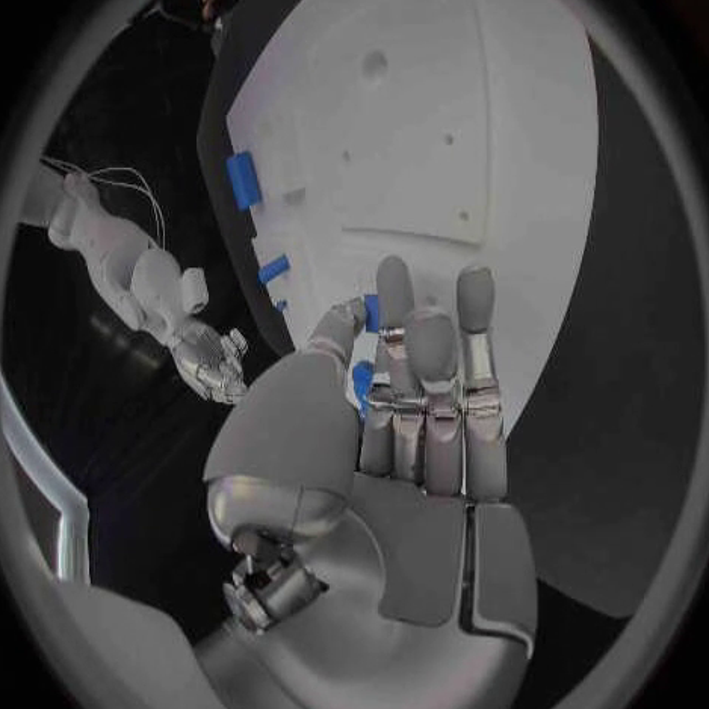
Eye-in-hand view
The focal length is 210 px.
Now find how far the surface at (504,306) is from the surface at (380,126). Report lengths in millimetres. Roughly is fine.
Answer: 105 millimeters.
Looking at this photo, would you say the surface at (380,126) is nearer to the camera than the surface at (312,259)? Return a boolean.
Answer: True
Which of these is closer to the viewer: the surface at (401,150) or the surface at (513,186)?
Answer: The surface at (513,186).
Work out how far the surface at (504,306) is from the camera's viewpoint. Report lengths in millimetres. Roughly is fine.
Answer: 94 millimeters.
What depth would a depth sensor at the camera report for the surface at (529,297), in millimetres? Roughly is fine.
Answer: 80 millimeters.
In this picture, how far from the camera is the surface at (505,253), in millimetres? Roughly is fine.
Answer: 80 millimeters.
